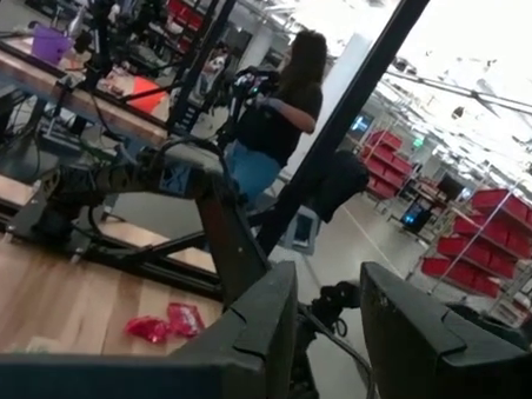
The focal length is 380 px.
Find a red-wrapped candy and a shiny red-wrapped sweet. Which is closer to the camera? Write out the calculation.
Red-wrapped candy: at (185, 321), depth ≈ 69.6 cm
Shiny red-wrapped sweet: at (146, 327), depth ≈ 62.6 cm
Depths: 62.6 < 69.6
Answer: shiny red-wrapped sweet
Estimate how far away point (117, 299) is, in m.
0.655
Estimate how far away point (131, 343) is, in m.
0.591
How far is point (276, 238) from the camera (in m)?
0.761
